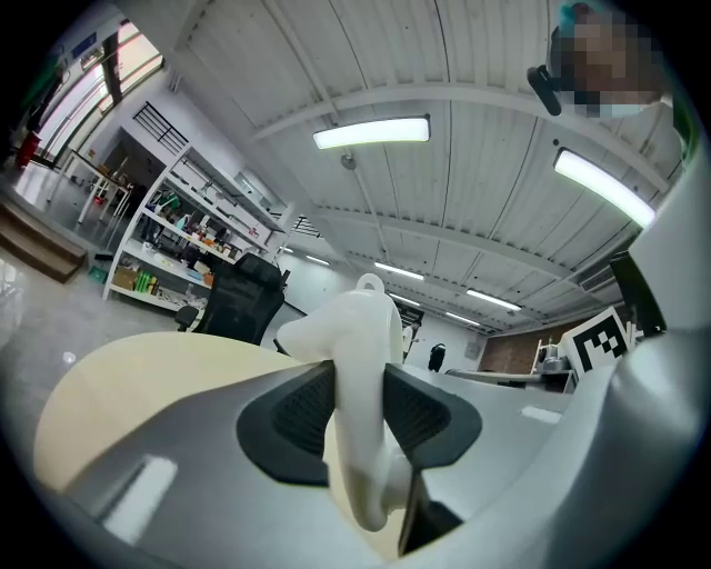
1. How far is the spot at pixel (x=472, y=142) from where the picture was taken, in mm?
~1069 millimeters.
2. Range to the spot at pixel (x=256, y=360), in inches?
~23.0 inches.
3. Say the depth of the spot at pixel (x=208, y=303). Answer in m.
~0.849 meters.
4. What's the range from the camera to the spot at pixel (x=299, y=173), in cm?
~261.4 centimeters.
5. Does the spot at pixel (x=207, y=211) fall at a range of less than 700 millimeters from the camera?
No.
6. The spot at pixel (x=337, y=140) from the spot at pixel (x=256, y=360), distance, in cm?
~188.4 centimeters.
